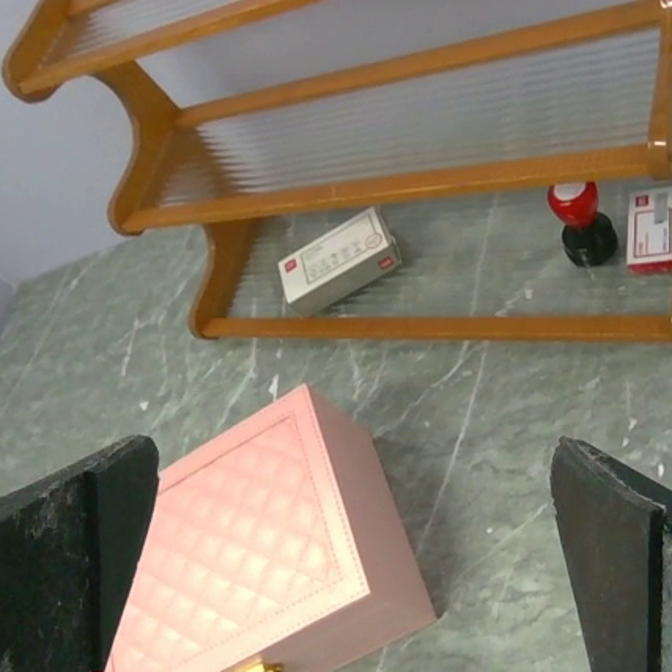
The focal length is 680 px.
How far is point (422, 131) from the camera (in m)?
0.529
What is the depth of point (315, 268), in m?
0.646
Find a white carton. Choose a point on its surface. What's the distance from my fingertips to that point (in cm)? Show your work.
Where the fingertips would meet: at (352, 457), depth: about 14.9 cm
White carton: at (350, 255), depth: about 63.3 cm
Ahead = object depth - fingertip depth = 63.3 - 14.9 = 48.4 cm
Right of the fingertips: about -2.1 cm
Down from the fingertips: about -12.6 cm
Distance = sqrt(ahead^2 + right^2 + down^2) = sqrt(48.4^2 + (-2.1)^2 + (-12.6)^2) = 50.1 cm
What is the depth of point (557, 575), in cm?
47.3
